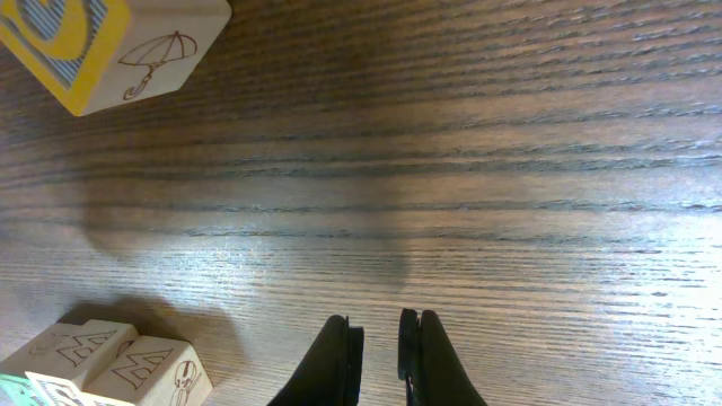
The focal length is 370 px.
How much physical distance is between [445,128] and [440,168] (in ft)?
0.034

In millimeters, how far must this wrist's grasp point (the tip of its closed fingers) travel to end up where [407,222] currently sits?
33

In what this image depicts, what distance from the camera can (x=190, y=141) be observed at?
0.111 m

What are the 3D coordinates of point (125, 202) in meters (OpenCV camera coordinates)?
(-0.084, 0.000, 0.132)

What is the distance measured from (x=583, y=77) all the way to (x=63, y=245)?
19.6 cm

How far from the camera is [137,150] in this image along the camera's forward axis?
11.9 cm

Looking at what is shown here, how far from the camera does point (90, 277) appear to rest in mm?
161

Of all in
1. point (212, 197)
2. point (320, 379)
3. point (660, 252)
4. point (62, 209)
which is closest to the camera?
point (320, 379)

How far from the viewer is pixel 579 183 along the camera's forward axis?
0.271ft

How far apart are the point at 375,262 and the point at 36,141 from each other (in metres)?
0.130

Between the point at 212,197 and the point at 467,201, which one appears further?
the point at 212,197

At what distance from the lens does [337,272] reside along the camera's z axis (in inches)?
4.55

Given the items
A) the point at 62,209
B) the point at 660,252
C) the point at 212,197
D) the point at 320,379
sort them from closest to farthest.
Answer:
the point at 320,379 → the point at 660,252 → the point at 212,197 → the point at 62,209

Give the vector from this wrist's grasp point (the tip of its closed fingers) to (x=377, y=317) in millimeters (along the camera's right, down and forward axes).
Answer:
(7, 3, 24)

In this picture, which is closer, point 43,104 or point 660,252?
point 660,252

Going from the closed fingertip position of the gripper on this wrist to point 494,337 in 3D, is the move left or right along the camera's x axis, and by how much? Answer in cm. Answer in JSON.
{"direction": "right", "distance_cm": 4.1}

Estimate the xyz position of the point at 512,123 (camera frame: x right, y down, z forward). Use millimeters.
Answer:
(35, -17, 81)

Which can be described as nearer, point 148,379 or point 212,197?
point 212,197

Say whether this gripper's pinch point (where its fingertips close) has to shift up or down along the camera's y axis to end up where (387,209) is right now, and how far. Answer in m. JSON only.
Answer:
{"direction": "up", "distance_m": 0.033}

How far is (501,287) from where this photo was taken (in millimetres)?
100

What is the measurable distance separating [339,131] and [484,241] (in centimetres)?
4.8

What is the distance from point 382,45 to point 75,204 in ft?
0.444

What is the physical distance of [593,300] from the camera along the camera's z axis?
0.094m

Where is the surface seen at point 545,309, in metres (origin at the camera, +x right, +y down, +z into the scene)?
(0.051, 0.029, 0.099)

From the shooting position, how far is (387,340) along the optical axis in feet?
0.401

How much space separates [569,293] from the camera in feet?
0.312

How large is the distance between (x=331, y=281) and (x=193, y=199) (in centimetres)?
5.3
